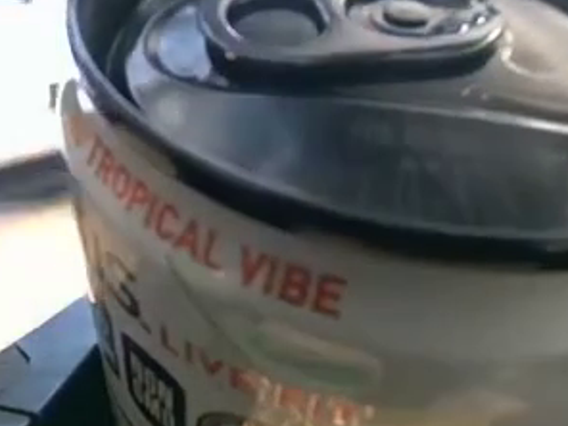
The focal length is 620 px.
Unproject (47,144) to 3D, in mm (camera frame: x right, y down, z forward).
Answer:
(-272, -78, 698)

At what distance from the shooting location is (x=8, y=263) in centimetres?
54.9

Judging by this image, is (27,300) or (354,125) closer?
(354,125)

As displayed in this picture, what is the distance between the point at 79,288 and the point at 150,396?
501 millimetres

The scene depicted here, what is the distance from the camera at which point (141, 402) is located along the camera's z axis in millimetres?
65

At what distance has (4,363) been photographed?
69 mm

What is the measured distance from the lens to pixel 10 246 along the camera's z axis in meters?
0.569

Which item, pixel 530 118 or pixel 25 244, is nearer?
pixel 530 118

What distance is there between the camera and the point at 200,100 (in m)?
0.062

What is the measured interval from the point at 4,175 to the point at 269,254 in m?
0.660

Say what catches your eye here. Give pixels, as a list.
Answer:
- silver soda can (394, 221)

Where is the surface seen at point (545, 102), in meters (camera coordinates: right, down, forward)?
(0.026, -0.011, 0.064)

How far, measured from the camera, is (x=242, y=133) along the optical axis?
6.0 cm

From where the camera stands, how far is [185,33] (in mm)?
70

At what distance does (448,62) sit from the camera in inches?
2.54

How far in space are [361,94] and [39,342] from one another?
4.7 cm
